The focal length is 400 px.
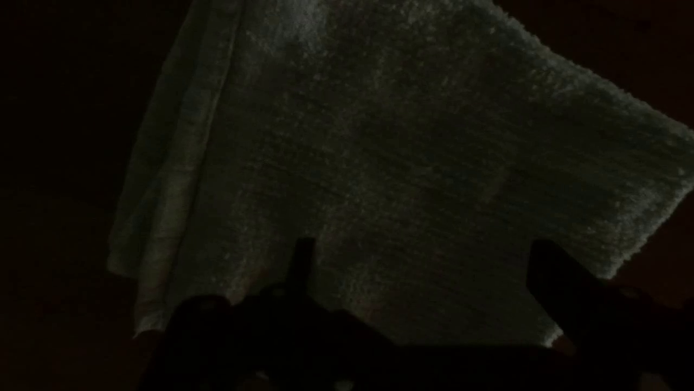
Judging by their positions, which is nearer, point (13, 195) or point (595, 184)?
point (595, 184)

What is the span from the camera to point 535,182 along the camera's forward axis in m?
0.174

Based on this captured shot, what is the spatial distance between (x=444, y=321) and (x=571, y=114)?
0.363ft

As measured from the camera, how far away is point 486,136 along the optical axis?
171 mm

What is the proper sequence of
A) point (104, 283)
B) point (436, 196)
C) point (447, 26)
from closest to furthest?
point (447, 26), point (436, 196), point (104, 283)

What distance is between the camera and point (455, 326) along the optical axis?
197 millimetres

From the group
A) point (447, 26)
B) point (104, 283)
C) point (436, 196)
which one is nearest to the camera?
point (447, 26)

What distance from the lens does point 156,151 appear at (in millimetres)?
185

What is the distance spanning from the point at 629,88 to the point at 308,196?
0.148 m

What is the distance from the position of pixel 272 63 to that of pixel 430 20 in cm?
6.6

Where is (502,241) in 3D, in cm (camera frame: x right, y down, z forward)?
(7.1, 2.0, 18.4)

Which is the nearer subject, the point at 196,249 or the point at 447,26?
the point at 447,26

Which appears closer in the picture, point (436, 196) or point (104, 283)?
point (436, 196)

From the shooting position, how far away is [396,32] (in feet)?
0.525

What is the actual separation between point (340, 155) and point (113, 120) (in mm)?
106

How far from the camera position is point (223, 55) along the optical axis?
166 mm

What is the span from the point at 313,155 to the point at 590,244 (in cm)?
12.8

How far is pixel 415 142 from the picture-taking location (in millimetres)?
174

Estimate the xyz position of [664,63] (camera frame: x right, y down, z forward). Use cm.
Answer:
(13.4, -5.7, 16.9)

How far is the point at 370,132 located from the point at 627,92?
113 millimetres

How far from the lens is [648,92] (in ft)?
0.567

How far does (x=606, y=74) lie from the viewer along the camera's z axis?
0.171 meters

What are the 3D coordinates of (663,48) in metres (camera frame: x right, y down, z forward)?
(0.132, -0.063, 0.167)
